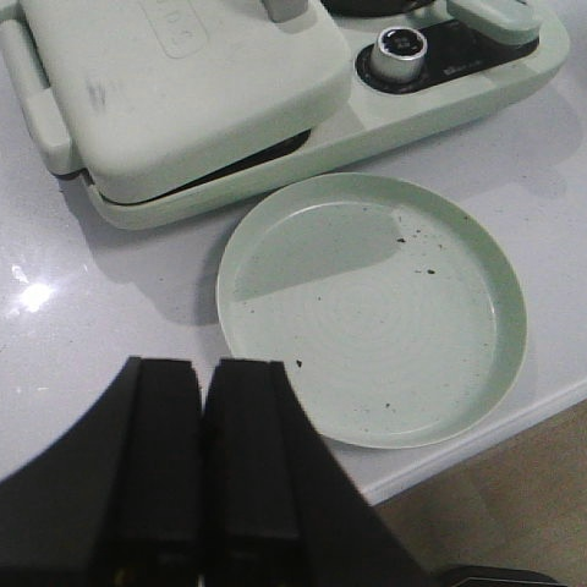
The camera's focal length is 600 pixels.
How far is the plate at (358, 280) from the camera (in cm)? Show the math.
Physical size ≈ 18.5 cm
Edges: (261, 204), (491, 409)
Size in pixels = sqrt((491 - 261)^2 + (409 - 204)^2) = 308 px
Distance from the camera = focal length * physical size / size in pixels = 600 * 18.5 / 308 = 36.0 cm
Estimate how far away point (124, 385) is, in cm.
10.4
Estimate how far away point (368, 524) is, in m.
0.076
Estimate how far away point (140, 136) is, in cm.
33.2
